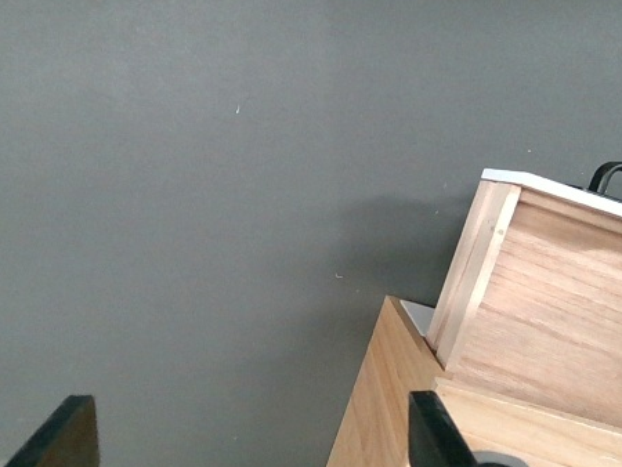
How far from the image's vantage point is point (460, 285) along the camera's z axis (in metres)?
0.433

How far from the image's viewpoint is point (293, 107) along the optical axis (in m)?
0.549

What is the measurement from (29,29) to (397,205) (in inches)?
16.47

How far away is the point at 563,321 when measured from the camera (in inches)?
18.05

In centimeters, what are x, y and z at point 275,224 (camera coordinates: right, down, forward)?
(-3.8, -1.0, 57.4)

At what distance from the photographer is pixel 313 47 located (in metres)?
0.538

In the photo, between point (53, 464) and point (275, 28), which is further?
point (275, 28)

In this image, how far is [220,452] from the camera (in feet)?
2.057

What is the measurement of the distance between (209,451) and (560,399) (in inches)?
15.17

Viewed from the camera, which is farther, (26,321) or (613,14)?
(26,321)

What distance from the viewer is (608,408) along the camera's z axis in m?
0.475

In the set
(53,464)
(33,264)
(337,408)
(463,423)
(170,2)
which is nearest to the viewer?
(53,464)

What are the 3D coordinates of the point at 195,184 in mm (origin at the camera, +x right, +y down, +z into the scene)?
(-122, -52, 562)

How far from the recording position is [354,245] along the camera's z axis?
1.907 ft

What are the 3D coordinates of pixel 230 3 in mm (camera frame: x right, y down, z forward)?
(-81, -230, 527)

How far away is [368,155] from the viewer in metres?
0.562

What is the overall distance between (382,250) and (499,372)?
17.7 cm

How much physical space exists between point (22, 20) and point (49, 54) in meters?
0.042

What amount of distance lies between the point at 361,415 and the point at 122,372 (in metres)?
0.273

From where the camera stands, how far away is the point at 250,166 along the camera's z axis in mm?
560

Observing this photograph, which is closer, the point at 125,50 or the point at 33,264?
the point at 125,50

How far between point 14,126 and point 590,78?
1.961ft

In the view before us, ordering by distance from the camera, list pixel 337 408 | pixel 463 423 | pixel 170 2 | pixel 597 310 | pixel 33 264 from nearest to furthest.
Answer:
1. pixel 463 423
2. pixel 597 310
3. pixel 170 2
4. pixel 33 264
5. pixel 337 408
